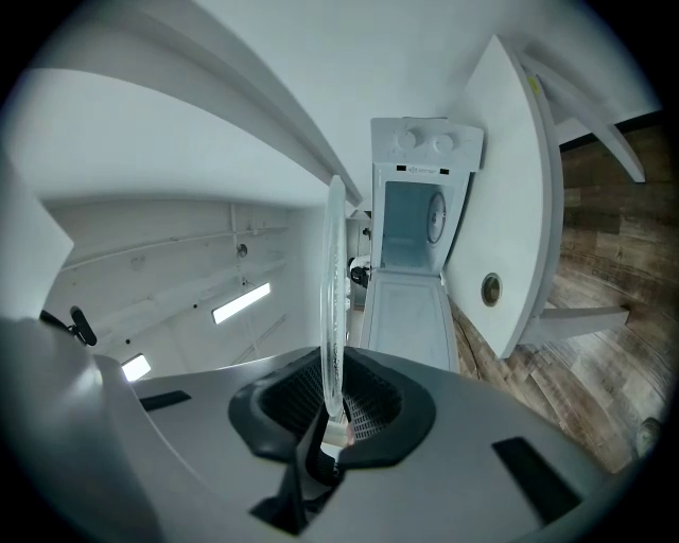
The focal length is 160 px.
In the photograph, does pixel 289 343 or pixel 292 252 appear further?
pixel 289 343

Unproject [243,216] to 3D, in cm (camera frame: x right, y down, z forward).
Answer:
(-154.0, -85.4, 226.0)

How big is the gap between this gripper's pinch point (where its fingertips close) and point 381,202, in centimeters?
38.9

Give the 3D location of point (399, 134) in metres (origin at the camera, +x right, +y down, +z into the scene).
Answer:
(0.122, -0.277, 0.255)

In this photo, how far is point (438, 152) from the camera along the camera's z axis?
0.851ft

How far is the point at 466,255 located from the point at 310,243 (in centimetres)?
349.2

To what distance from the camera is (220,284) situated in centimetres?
213.3

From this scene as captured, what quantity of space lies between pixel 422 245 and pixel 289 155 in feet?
2.642

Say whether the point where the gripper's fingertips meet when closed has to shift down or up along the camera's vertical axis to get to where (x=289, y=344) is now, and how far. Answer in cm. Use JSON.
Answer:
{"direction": "down", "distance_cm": 228.9}

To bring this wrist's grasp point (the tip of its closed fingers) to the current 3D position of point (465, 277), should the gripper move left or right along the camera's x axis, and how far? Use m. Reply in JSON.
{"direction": "right", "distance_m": 0.338}

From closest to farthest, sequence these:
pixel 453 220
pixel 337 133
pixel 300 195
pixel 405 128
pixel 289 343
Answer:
pixel 405 128, pixel 453 220, pixel 337 133, pixel 300 195, pixel 289 343

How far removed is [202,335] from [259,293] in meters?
1.198

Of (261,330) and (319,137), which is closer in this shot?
(319,137)

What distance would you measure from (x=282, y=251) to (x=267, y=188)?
8.435 ft

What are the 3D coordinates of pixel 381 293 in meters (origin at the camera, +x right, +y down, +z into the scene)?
(0.128, 0.071, 0.478)

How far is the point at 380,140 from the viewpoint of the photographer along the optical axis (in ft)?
0.905

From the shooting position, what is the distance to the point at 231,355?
8.553 ft

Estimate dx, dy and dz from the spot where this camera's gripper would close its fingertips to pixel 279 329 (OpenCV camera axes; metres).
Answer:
(-1.742, 1.669, 4.214)

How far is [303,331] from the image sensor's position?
4464mm

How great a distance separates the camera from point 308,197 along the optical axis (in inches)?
80.26

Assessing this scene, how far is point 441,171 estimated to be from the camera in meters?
0.304

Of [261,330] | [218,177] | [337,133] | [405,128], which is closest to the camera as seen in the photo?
[405,128]

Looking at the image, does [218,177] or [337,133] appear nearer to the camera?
[337,133]

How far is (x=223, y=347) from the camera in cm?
240.1

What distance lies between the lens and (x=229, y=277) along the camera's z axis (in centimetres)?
232.3

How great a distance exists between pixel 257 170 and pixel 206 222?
1.442m

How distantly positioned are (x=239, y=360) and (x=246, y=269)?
1.971 m
